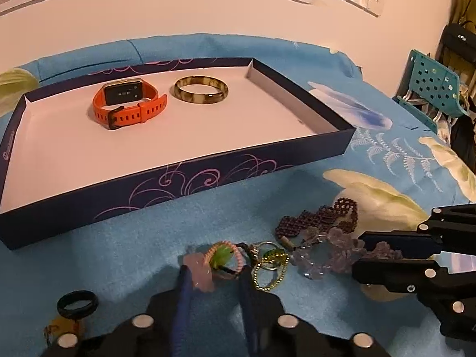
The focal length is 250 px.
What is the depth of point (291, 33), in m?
0.39
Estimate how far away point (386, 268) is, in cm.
11.6
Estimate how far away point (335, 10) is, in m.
0.38
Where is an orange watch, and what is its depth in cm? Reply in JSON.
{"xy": [133, 89], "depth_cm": 23.0}
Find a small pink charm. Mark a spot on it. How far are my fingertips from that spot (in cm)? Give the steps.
Where the fingertips would meet: pixel (213, 276), depth ≈ 13.1 cm
Small pink charm: pixel (194, 261), depth ≈ 13.1 cm
Forward = object depth - fingertip depth = 13.1 - 13.1 = 0.0 cm
Right of the fingertips ≈ -1.0 cm
Down from the fingertips ≈ -0.8 cm
Total distance = sqrt(forward^2 + right^2 + down^2) = sqrt(0.0^2 + (-1.0)^2 + (-0.8)^2) = 1.3 cm
